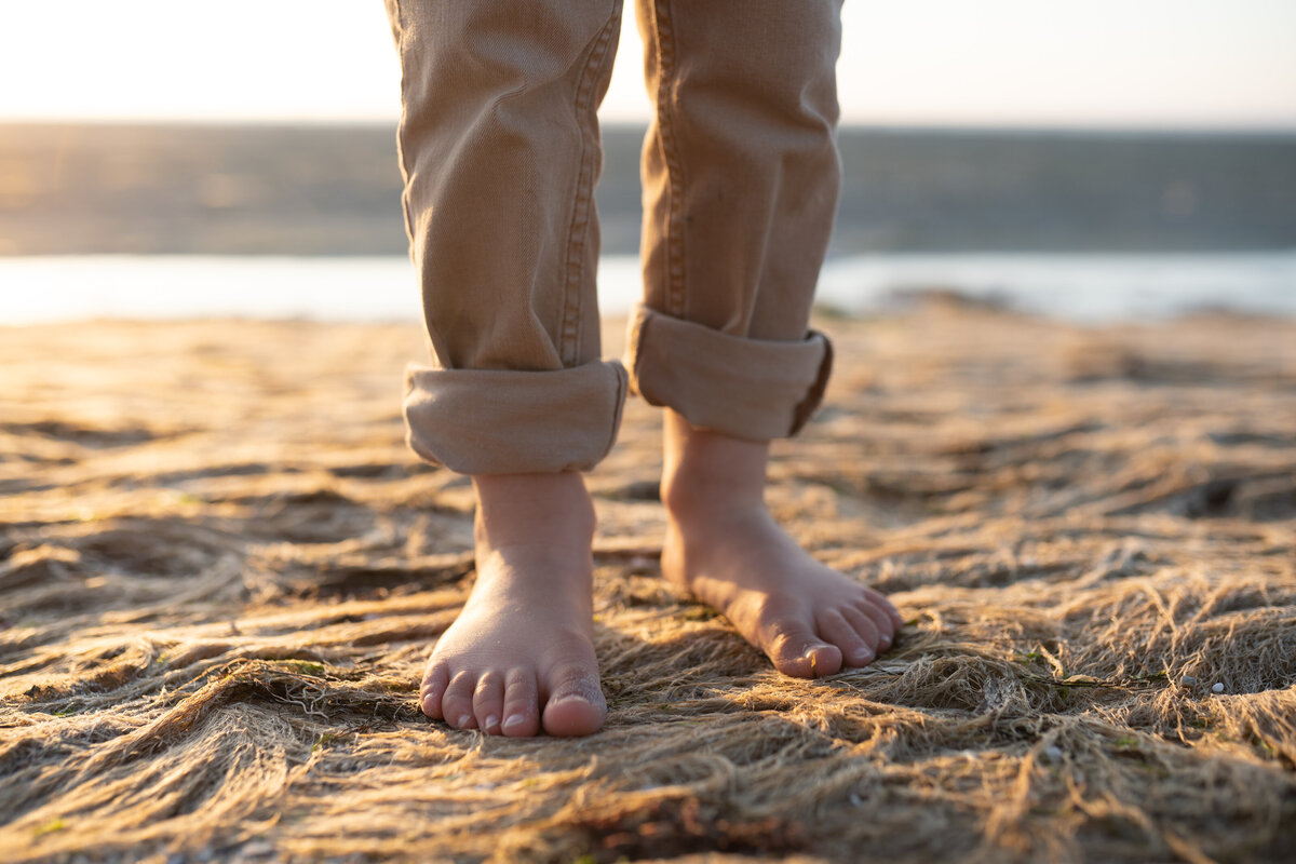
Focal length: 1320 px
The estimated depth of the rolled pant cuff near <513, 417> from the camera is 0.526 m.
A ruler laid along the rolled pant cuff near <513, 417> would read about 0.086 m.
